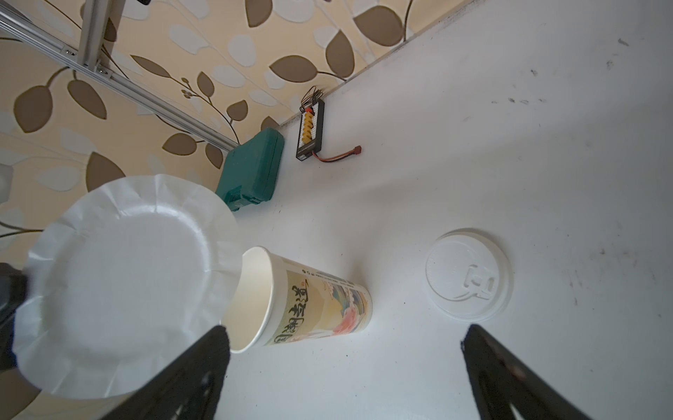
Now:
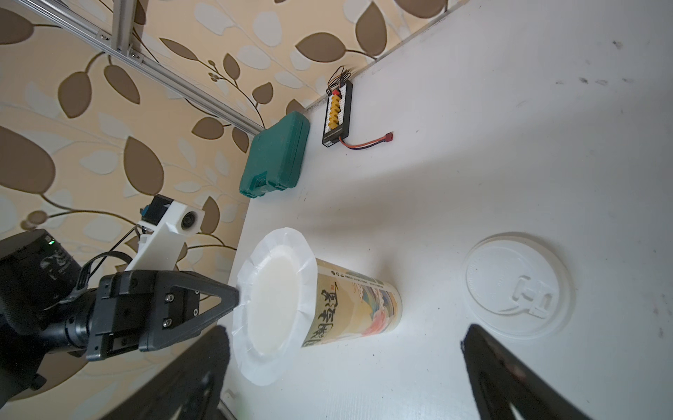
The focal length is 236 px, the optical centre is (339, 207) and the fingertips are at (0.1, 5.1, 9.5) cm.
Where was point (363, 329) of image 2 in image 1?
[334, 326]
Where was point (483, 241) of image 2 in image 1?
[439, 238]
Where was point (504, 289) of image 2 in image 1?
[457, 278]
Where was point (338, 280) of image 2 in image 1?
[308, 278]
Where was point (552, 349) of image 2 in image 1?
[498, 326]
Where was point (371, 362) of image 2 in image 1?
[345, 362]
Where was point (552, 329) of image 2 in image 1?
[496, 308]
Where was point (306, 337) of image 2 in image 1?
[277, 332]
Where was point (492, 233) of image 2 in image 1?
[447, 230]
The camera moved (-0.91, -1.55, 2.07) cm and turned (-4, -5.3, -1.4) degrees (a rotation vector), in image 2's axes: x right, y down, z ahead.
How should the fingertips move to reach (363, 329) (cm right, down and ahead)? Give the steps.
In image 1: (334, 326)
Lens distortion: small
Without the rotation = (334, 326) rotated by (4, 5.3, 1.4) degrees = (353, 306)
Shift in y = 306 − 329 = -23 px
Pixels from centre = 306 − 207 = 99 px
Depth = (focal length × move down − pixels from centre × move ahead) / shift = (236 × (-1.55) − 99 × 2.07) / (-23) = (-365.8 − 204.93) / (-23) = -570.73 / (-23) = 24.8 cm
Right of the camera ≈ 2.5 cm
Down from the camera ≈ 12.0 cm
Offset = (right, down, depth) − fingertips = (2.5, 12.0, 24.8) − (0.1, 5.1, 9.5) = (2.4, 6.9, 15.3) cm
Would closing now pinch that exact spot? no
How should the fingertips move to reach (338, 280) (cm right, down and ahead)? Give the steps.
In image 1: (308, 278)
Lens distortion: small
Without the rotation = (308, 278) rotated by (4, 5.3, 1.4) degrees = (329, 259)
Shift in y = 259 − 280 = -21 px
Pixels from centre = 259 − 207 = 52 px
Depth = (focal length × move down − pixels from centre × move ahead) / shift = (236 × (-1.55) − 52 × 2.07) / (-21) = (-365.8 − 107.64) / (-21) = -473.44 / (-21) = 22.5 cm
Right of the camera ≈ -0.1 cm
Down from the camera ≈ 6.5 cm
Offset = (right, down, depth) − fingertips = (-0.1, 6.5, 22.5) − (0.1, 5.1, 9.5) = (-0.2, 1.4, 13.0) cm
Would closing now pinch that exact spot? no
